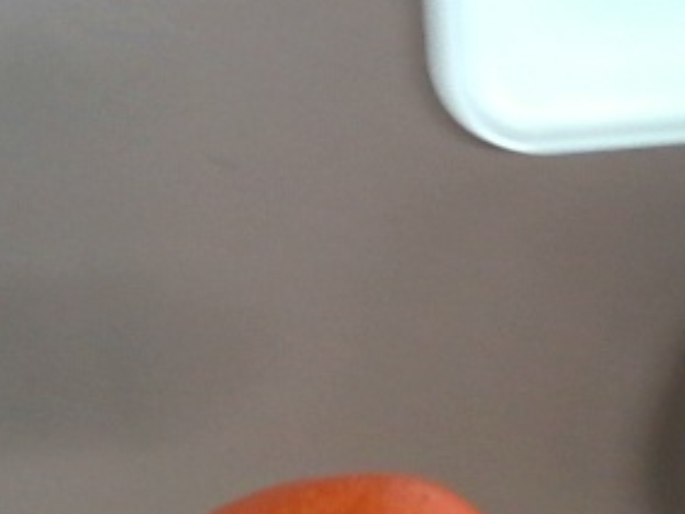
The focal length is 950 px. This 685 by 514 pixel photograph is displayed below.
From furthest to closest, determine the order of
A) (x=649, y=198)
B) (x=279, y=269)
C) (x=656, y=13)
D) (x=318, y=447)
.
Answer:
(x=318, y=447), (x=279, y=269), (x=649, y=198), (x=656, y=13)

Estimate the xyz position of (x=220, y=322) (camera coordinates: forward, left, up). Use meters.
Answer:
(0.382, 0.048, -0.027)

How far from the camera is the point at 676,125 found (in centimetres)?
33.4

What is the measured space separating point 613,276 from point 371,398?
0.109 m

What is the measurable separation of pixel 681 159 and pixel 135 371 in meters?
0.231

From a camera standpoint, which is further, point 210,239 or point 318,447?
point 318,447

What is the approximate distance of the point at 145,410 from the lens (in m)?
0.400

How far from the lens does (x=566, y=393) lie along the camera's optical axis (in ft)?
1.246

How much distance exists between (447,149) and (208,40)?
0.307ft

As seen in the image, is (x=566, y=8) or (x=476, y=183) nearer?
(x=566, y=8)

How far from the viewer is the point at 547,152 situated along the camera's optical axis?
342mm

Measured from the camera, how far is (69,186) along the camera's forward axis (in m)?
0.368

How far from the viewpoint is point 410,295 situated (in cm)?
37.1

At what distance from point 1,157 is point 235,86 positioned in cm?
9.4

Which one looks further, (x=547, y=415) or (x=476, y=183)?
(x=547, y=415)

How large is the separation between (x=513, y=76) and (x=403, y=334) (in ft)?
0.360

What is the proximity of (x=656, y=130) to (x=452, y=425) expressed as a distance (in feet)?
0.473

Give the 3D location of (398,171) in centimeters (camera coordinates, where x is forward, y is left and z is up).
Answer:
(35.4, -2.1, 3.1)

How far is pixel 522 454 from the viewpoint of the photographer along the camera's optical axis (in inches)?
15.40

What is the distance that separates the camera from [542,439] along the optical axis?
0.388m

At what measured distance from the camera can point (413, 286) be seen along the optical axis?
14.54 inches

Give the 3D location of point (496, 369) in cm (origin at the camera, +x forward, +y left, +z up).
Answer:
(37.9, -6.3, -4.6)

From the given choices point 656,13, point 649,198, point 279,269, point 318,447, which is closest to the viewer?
point 656,13
